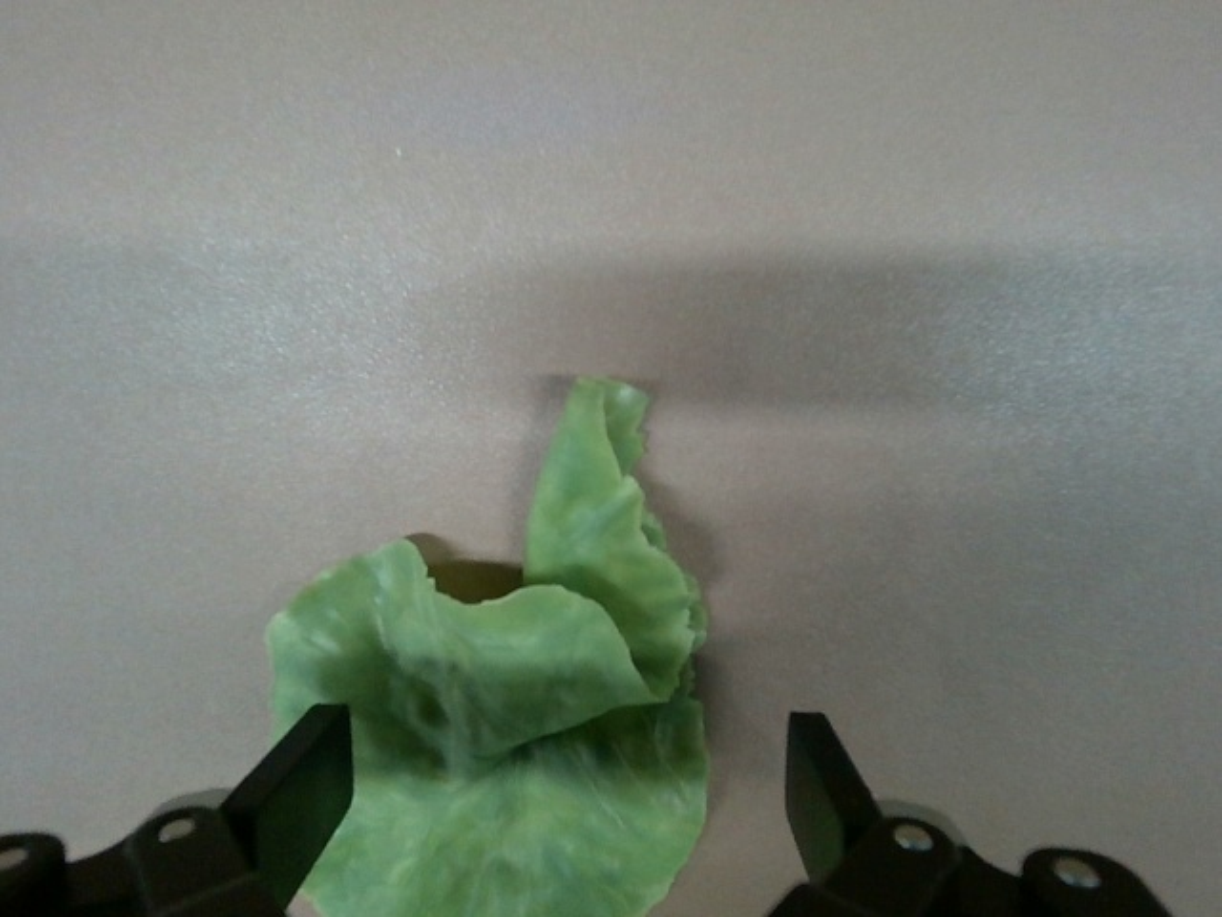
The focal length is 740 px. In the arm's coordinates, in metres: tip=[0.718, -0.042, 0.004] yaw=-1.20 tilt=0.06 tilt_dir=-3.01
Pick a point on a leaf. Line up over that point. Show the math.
Leaf: at (512, 726)
Where the gripper would land: (570, 746)
Gap right in the image ~ -0.011 m
Gap up in the image ~ 0.010 m
Image right, in the arm's axes = (cos(yaw), sin(yaw)) = (cos(-1.20), sin(-1.20)) = (0.362, -0.932)
Image up, in the arm's axes = (-sin(yaw), cos(yaw)) = (0.932, 0.362)
Move = gap right * image right + gap up * image up = -0.011 * (0.362, -0.932) + 0.010 * (0.932, 0.362) = (0.005, 0.014) m
New position = tip + move = (0.718, -0.042) + (0.005, 0.014) = (0.723, -0.028) m
Distance to move = sqrt(0.005**2 + 0.014**2) = 0.015 m
Lined up to begin with (within 0.02 m)? 0.015 < 0.02, so yes
